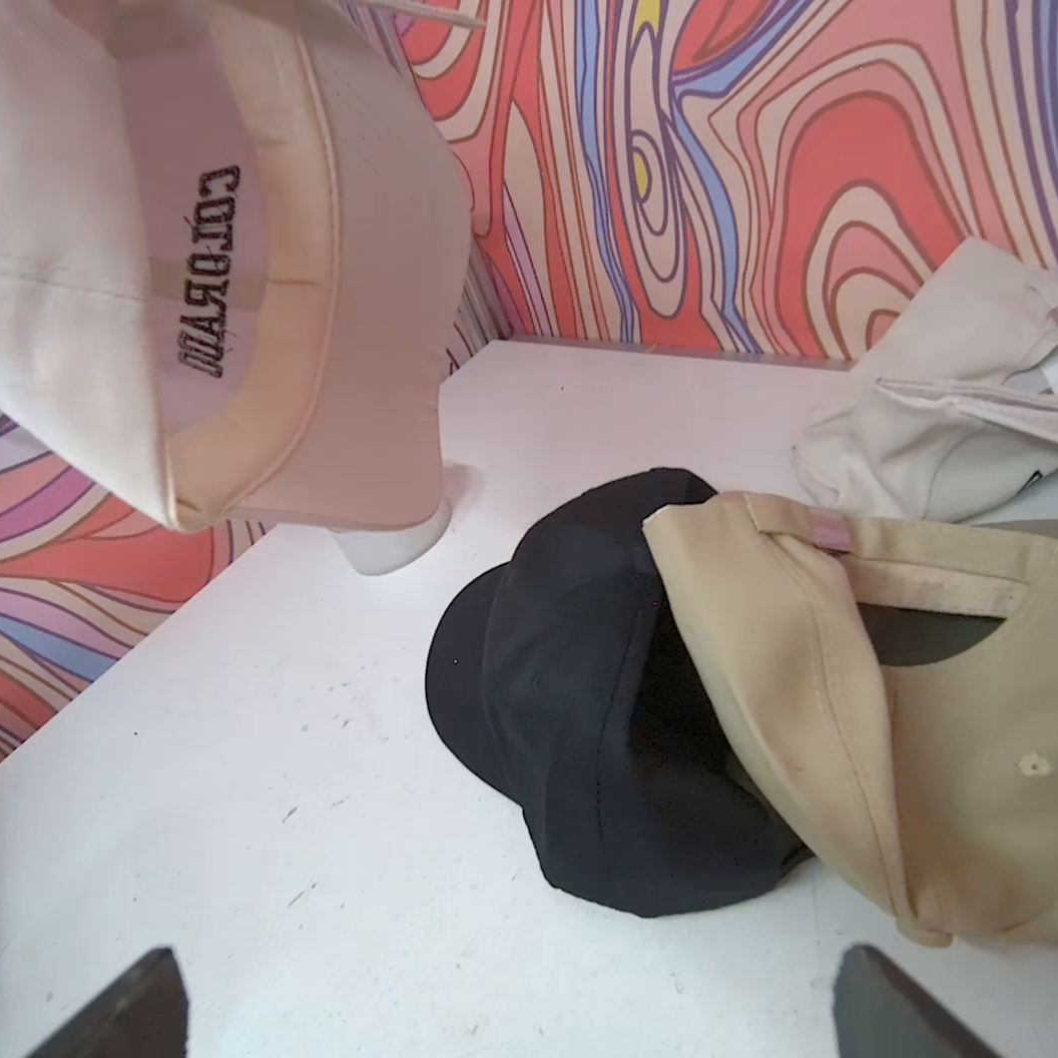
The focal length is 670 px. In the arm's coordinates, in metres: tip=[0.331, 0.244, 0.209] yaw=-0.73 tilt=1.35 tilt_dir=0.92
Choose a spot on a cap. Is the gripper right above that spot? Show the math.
Cap: at (5, 207)
Spot straight below the gripper: below the picture
Gap right in the picture ≈ -0.088 m
Gap up in the picture ≈ 0.129 m
Picture right, in the arm's axes = (cos(yaw), sin(yaw)) = (cos(-0.73), sin(-0.73)) = (0.745, -0.667)
Picture up, in the arm's axes = (-sin(yaw), cos(yaw)) = (0.667, 0.745)
Move = gap right × picture right + gap up × picture up = -0.088 × (0.745, -0.667) + 0.129 × (0.667, 0.745) = (0.020, 0.155) m
New position = tip + move = (0.331, 0.244) + (0.020, 0.155) = (0.351, 0.399) m
Length of the move = √(0.020² + 0.155²) = 0.156 m
Lined up (within 0.02 m)? 0.156 ≥ 0.02, so no
